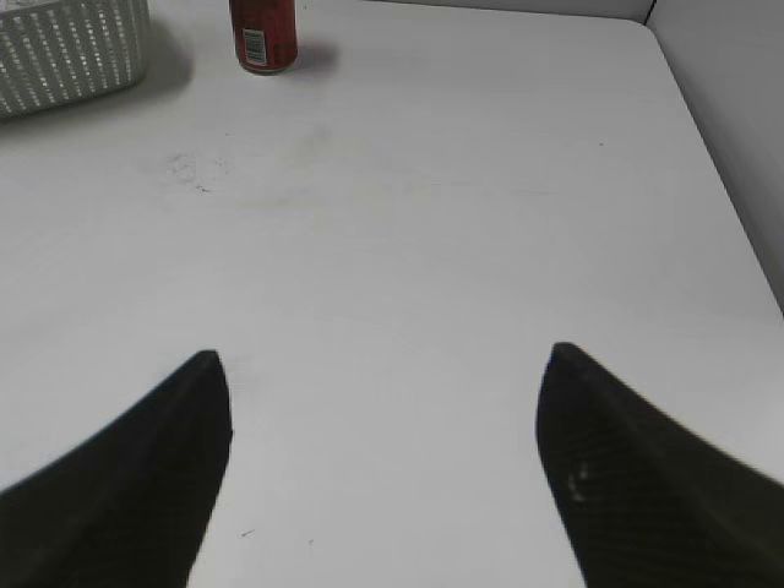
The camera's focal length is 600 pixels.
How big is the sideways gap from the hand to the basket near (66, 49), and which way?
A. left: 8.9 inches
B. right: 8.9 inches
A.

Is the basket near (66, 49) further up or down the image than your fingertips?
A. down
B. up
B.

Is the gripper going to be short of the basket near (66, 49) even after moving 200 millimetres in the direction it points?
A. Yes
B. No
A.

